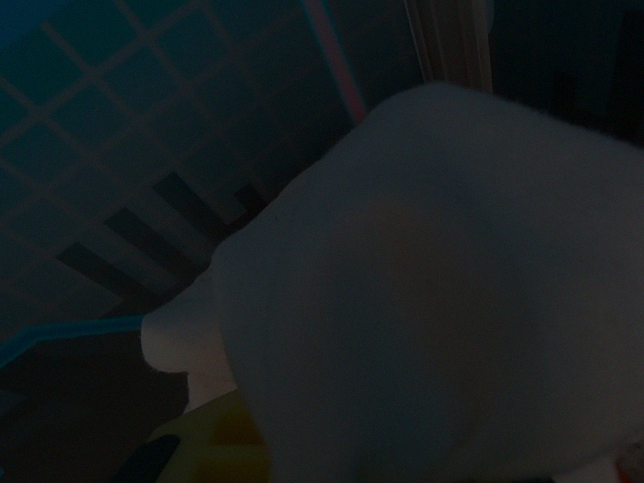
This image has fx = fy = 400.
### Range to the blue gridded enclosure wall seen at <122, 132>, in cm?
Approximately 24.8 cm

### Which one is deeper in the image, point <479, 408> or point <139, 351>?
Point <139, 351>

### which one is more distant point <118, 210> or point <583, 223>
Point <118, 210>

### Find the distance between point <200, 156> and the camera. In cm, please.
Approximately 28.1 cm

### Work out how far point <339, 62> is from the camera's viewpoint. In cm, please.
Approximately 28.0 cm

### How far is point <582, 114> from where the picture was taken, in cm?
Approximately 24.7 cm

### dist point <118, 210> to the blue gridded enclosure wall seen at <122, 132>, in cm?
Approximately 5.9 cm

